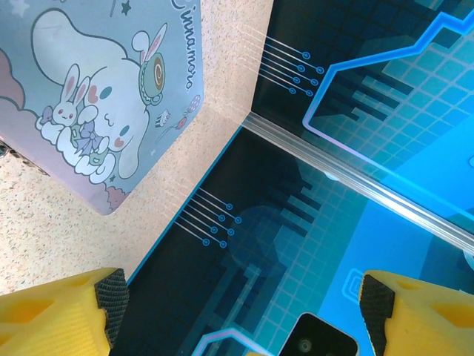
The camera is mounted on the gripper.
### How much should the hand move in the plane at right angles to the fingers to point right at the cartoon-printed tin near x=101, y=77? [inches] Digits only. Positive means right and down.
-2.6, -2.1

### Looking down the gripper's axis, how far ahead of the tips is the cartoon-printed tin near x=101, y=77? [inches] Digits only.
2.9

